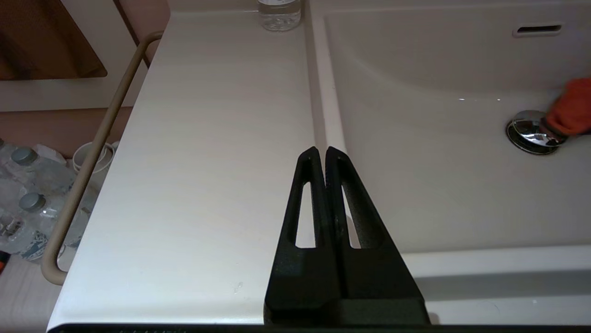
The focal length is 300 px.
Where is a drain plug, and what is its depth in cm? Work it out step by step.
Location: (531, 132)
Edges: (516, 114), (550, 153)
Apparent size = √((550 − 516)² + (153 − 114)²) = 52 px
Real size ≈ 6.8 cm
Distance from the camera = focal length × real size / apparent size = 300 × 6.8 / 52 = 39.2 cm
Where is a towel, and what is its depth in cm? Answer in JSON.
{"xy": [572, 111], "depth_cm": 38.9}
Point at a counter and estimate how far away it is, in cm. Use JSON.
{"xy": [208, 162], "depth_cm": 34.0}
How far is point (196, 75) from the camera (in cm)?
43.6
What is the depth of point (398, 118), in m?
0.428
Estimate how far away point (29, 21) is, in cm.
54.1
